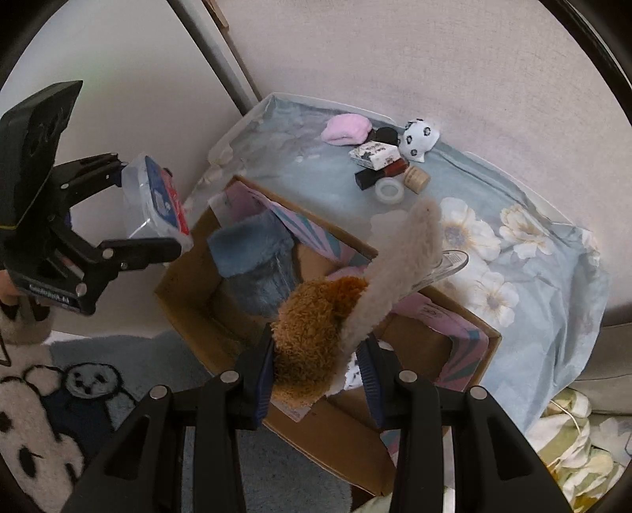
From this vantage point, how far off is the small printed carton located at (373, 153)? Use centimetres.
29.4 centimeters
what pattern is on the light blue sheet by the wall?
It has large white flowers on it.
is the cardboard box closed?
No, the cardboard box is open.
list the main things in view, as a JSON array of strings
["open cardboard box", "brown and cream fluffy plush", "folded blue cloth", "striped pink fabric", "floral sheet", "dark red tube", "clear plastic container", "black robot grippers"]
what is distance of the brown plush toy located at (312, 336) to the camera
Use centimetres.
10.1 centimeters
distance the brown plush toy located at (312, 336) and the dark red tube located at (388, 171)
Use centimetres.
28.1 centimeters
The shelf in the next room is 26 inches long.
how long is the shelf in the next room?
The shelf in the next room is 26 inches long.
